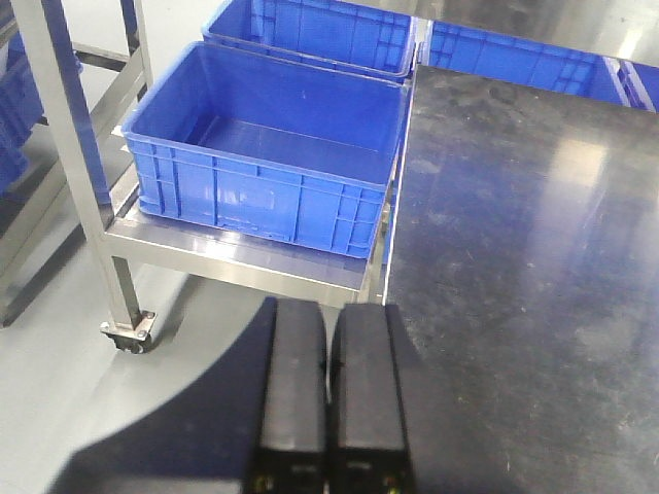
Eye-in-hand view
The depth of the point at 22,117 minus the depth of the point at 245,252 comes out to 38.1 centimeters.
The distance between the lens and the point at 19,176 is 124.0 centimeters.
The point at 617,156 has a depth from the camera of 45.4 centimeters.
The estimated depth of the point at 90,421 from the camera is 105.9 centimeters.
